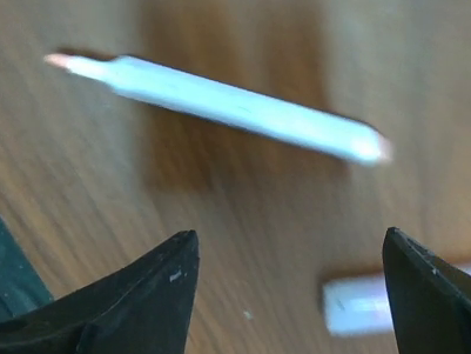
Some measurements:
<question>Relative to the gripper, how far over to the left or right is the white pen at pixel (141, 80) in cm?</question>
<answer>left by 4.6 cm</answer>
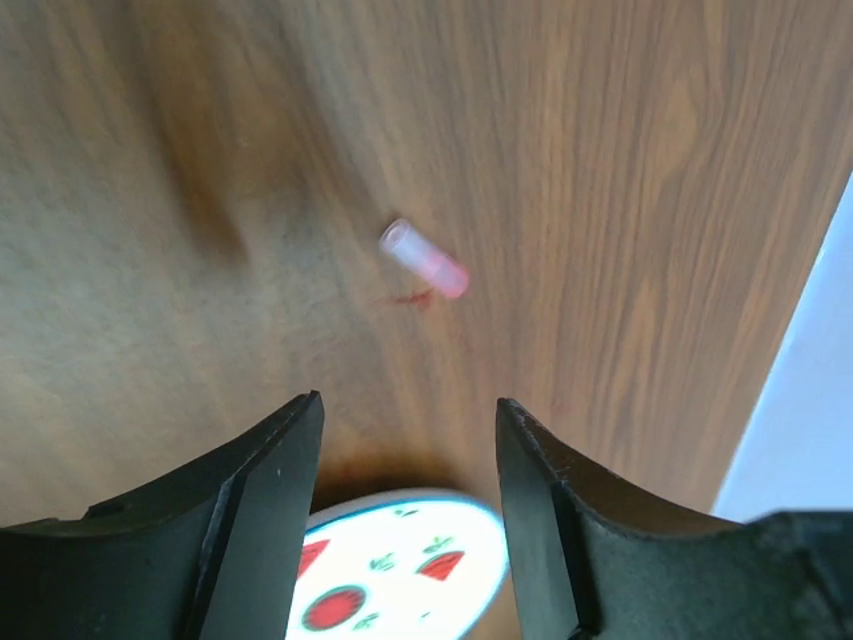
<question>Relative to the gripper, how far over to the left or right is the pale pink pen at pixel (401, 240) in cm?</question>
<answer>left by 0.3 cm</answer>
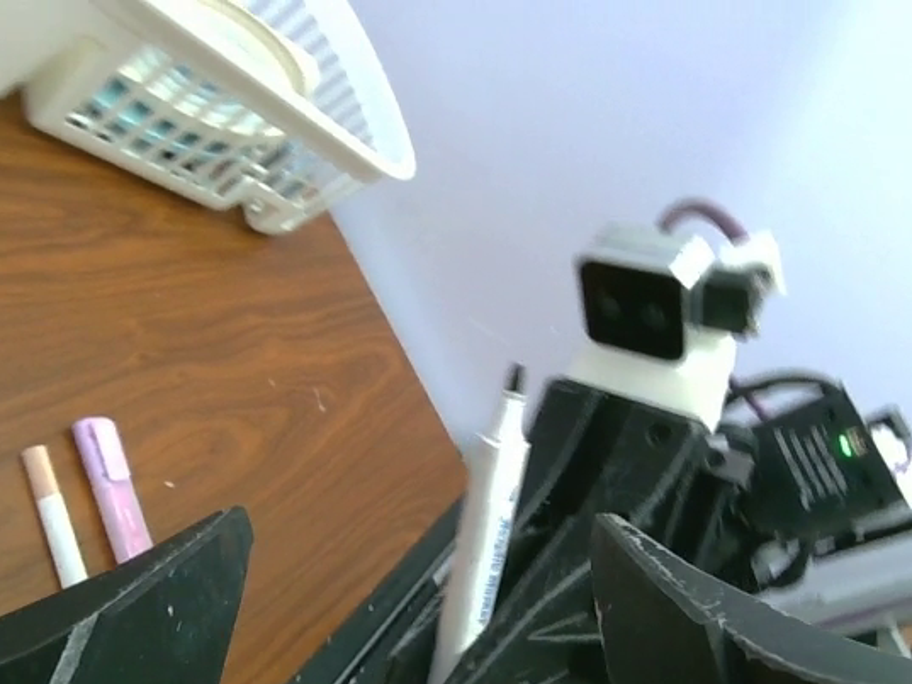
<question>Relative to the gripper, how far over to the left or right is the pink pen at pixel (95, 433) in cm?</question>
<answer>left by 20.7 cm</answer>
